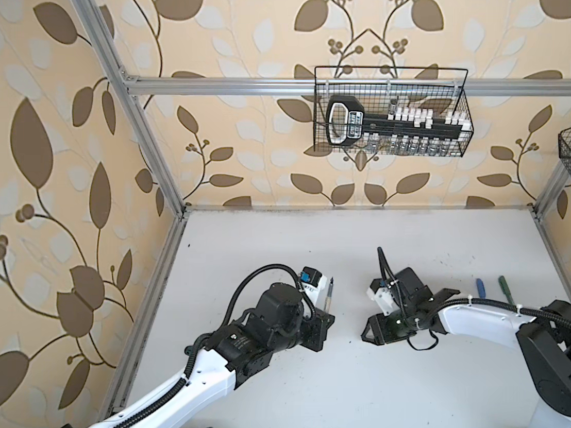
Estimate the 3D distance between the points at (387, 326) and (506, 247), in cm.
52.7
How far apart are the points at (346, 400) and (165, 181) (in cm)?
83.1
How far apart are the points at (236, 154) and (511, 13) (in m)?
0.762
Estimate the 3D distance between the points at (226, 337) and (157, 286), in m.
0.619
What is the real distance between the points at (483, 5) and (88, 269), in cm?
102.5
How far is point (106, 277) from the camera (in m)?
0.900
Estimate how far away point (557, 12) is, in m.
0.820
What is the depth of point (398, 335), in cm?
81.7
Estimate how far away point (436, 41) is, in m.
0.862
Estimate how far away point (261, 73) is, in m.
0.928
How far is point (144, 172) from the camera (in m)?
1.078
